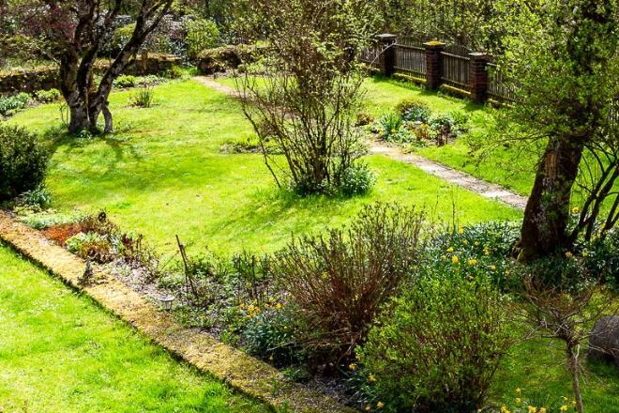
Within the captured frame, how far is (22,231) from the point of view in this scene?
46.9ft

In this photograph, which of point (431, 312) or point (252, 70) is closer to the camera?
point (431, 312)

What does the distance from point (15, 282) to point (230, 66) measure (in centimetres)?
1608

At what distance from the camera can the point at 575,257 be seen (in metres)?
11.5

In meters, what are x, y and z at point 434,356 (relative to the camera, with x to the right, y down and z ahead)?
(0.96, 1.15, 7.92)

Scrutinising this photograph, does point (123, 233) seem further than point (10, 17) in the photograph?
No

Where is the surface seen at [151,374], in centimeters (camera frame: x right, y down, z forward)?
(-146, 156, 968)

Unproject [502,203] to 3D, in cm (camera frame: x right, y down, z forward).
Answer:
(274, -5, 1467)

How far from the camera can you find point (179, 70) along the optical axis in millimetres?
27855

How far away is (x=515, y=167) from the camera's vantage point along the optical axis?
16.3m

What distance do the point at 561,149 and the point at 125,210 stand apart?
6929 mm

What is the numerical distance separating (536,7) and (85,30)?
11.3 m

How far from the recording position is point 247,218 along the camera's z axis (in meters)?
14.7

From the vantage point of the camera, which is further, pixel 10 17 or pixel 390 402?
pixel 10 17

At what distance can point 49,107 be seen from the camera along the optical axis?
24.0 metres

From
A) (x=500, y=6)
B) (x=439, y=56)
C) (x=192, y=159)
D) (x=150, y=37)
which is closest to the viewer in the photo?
(x=500, y=6)

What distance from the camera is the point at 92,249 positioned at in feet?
43.2

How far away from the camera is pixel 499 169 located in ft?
53.2

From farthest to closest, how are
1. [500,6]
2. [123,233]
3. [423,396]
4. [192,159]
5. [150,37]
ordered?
[150,37], [192,159], [123,233], [500,6], [423,396]

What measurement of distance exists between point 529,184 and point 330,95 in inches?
131

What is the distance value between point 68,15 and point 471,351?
44.8 ft

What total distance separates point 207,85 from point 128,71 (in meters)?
2.64

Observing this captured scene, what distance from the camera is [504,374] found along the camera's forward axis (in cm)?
943
